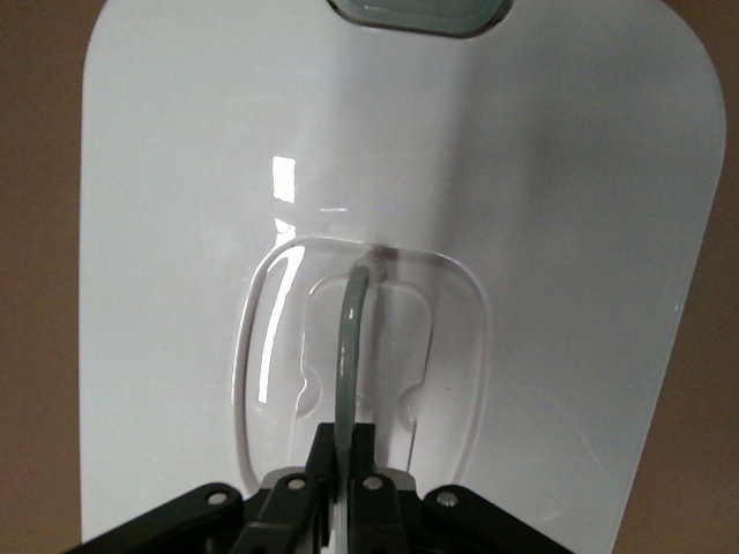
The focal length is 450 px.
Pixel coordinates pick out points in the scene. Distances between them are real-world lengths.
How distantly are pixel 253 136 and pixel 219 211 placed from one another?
3.3cm

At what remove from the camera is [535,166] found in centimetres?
17.1

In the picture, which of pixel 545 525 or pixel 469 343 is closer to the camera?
pixel 469 343

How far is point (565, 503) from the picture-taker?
8.63 inches

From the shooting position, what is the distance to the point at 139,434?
0.669 feet

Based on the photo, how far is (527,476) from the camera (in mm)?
202

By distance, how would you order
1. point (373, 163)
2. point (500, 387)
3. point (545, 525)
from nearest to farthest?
point (373, 163) < point (500, 387) < point (545, 525)

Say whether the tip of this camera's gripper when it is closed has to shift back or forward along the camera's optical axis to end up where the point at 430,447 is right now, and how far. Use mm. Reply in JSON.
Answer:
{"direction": "forward", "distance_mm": 31}

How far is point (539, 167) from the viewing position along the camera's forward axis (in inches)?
6.74

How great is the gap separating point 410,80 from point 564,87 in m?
0.063

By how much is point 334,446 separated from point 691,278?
0.176m

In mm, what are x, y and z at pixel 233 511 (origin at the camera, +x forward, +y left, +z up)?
(108, 34, -56)

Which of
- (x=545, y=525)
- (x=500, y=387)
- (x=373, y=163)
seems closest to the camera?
(x=373, y=163)

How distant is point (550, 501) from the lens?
0.207m

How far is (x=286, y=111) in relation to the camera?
168 millimetres

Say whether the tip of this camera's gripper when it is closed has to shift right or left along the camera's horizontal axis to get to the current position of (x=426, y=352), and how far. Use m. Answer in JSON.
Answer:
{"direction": "right", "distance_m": 0.032}

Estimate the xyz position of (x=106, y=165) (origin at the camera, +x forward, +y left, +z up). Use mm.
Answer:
(199, 119, 52)

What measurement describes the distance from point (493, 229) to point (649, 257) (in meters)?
0.080

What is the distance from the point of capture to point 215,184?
0.177 meters

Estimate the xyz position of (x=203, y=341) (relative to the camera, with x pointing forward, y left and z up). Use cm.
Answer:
(19.1, 7.2, -2.5)

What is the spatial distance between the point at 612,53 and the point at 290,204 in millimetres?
144

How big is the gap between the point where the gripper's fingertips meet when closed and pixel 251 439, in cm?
5.5

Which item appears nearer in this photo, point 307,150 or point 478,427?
point 307,150

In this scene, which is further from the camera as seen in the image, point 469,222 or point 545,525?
point 545,525

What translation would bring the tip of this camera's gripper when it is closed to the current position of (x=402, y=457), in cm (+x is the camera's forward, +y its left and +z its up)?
(3.2, -2.3, -1.5)

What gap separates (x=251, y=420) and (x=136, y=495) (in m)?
0.109

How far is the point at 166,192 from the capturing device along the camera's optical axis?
6.98 inches
